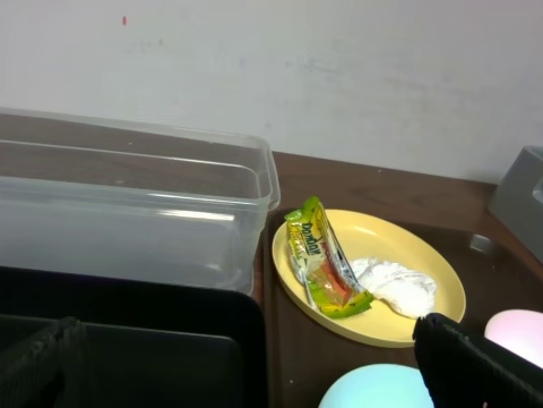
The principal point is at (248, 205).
Relative to the gripper's fingertips, what are the x, y and z of the white tissue? Camera axes x right, y up, z backward; units cm. -> (13.3, -3.7, -23.4)
